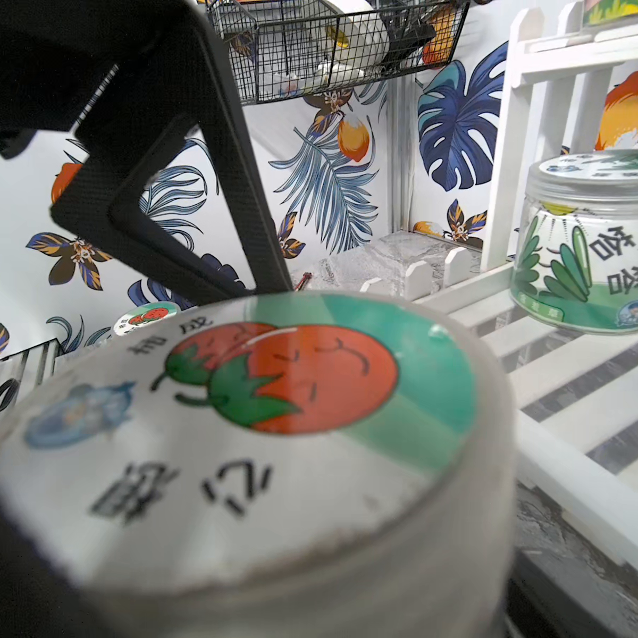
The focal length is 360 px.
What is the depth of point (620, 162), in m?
0.210
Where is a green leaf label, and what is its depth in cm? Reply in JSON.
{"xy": [602, 243], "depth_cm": 20.0}
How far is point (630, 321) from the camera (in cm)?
21.5
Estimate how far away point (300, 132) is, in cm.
65.8
